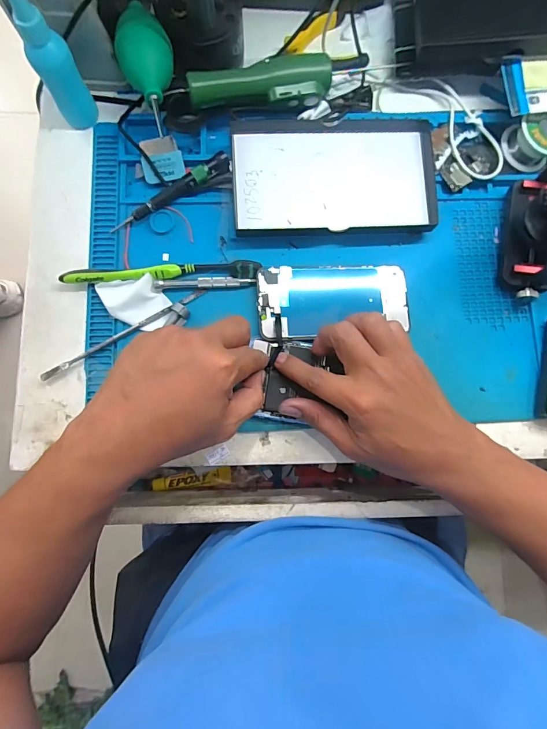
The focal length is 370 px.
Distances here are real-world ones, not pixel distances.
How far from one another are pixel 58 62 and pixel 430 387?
0.423 meters

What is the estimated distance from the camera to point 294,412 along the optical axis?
31.6 centimetres

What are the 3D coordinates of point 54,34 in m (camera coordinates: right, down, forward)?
(-0.183, -0.275, 0.307)

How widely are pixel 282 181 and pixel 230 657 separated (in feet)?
1.269

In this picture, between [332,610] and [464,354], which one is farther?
[464,354]

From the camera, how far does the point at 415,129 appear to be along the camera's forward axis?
379 millimetres

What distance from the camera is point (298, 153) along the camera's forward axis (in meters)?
0.367

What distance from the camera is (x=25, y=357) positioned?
0.344 m

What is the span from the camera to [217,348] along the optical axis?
24.9 centimetres

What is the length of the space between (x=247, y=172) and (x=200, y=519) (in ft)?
1.108

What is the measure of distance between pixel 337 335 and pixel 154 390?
0.465 ft

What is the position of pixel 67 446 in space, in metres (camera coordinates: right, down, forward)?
(-0.135, 0.054, 0.242)

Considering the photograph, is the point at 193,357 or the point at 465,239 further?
the point at 465,239

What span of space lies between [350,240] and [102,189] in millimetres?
254

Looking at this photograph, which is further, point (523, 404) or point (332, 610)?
point (523, 404)

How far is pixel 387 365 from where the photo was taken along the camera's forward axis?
0.929ft

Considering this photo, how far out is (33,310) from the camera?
0.351 meters

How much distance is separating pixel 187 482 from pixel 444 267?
14.22 inches

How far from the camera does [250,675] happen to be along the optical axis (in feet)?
0.681

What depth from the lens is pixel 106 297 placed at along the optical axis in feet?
1.137

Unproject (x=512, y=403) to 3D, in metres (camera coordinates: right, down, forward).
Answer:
(0.227, 0.037, 0.351)
